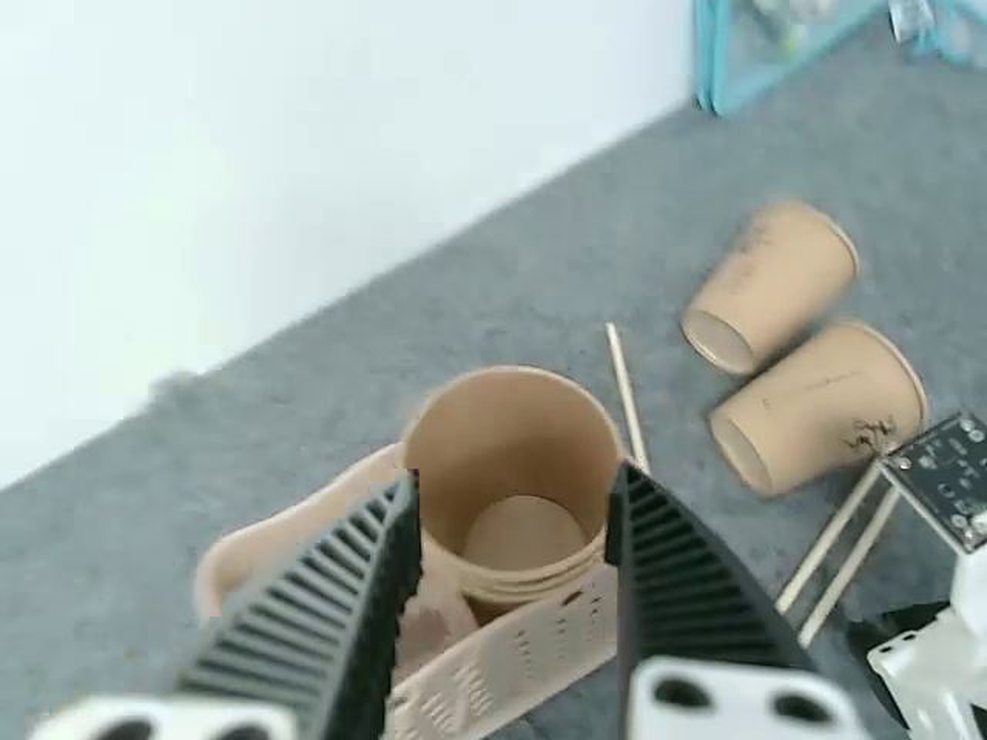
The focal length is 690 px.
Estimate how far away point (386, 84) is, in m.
0.451
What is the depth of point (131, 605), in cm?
39.7
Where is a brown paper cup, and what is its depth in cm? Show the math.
Position in the image: (793, 261)
Endpoints: (699, 352), (831, 220)
Apparent size = sqrt((831 - 699)**2 + (352 - 220)**2) = 187 px
True size ~ 11.1 cm
Depth = focal length * true size / apparent size = 690 * 11.1 / 187 = 41.0 cm
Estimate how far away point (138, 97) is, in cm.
37.7
